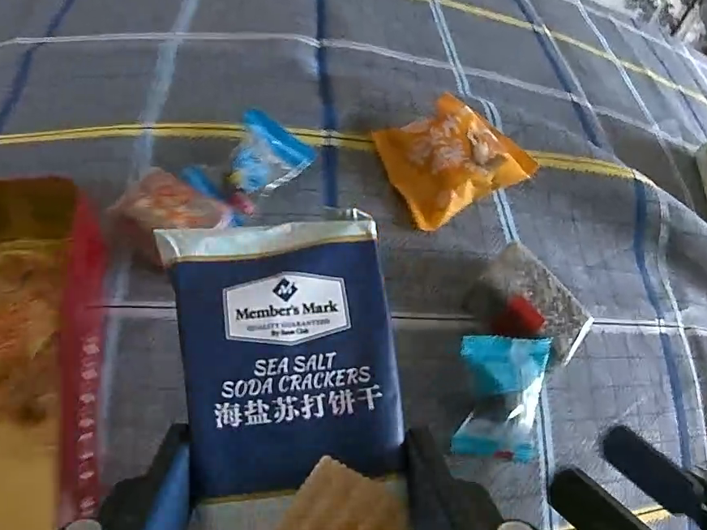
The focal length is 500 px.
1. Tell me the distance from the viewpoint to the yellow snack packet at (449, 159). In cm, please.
The yellow snack packet at (449, 159) sits about 24.7cm away.
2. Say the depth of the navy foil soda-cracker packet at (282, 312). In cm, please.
Around 12.0cm.
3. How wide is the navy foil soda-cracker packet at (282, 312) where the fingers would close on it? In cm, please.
5.1cm or so.
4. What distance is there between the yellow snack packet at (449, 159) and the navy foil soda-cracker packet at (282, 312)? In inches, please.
It's about 6.7in.
